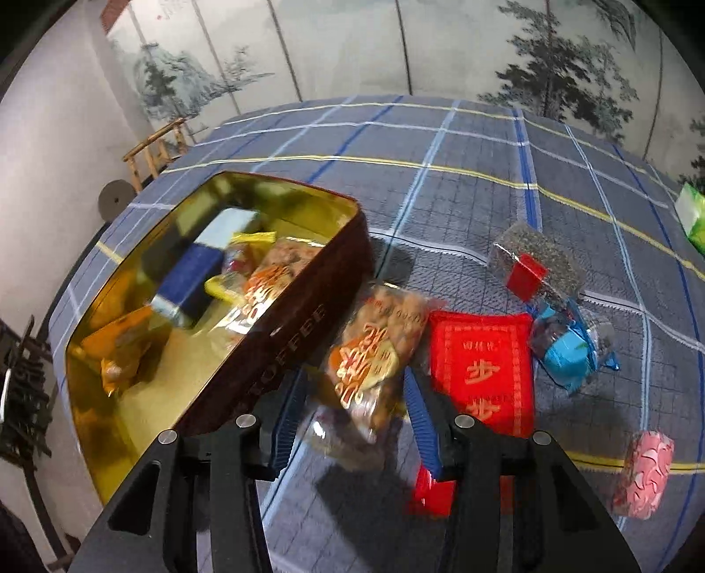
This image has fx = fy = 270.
Tell me how far it is between the spot at <283, 247> and the gold tin at <282, 340>.
Roughly 8 centimeters.
Tell me how far it is between the spot at <324, 405> and the spot at <315, 215>.
Roughly 13 centimeters.
Tell me how far it is between the spot at <435, 507> and the spot at <402, 299>.
Roughly 10 centimeters.
Tell me how far it is between the spot at <554, 319> and the spot at <462, 329>.
Roughly 5 centimeters.
How far off is the spot at <435, 507> from whoever took this picture?
Roughly 9 centimeters.
What's the camera depth reading for the gold tin at <282, 340>?
Roughly 13 centimeters.
From where this photo was taken, how far away is the spot at <324, 405>?
Roughly 12 centimeters.
